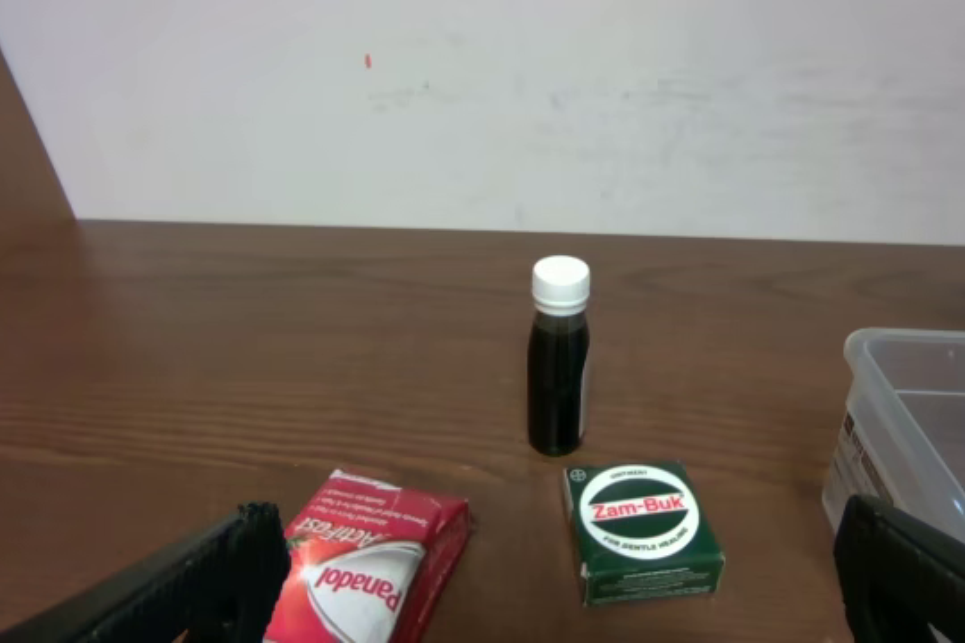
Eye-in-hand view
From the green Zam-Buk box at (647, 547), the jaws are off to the left as seen in the photo.
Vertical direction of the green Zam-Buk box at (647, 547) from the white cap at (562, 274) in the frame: down
